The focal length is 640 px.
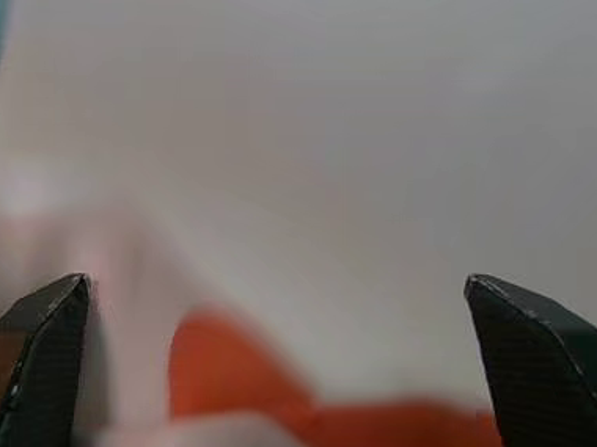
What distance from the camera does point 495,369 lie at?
0.358 ft

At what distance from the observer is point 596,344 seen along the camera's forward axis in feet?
0.292

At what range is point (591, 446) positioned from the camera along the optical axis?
81 mm

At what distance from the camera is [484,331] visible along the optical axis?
11.4 centimetres

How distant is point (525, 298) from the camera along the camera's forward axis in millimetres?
110

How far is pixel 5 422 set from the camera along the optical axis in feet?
0.227

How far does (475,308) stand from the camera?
0.118 meters

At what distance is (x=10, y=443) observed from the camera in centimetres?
7.1

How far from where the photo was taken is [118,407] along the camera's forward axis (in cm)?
10.9
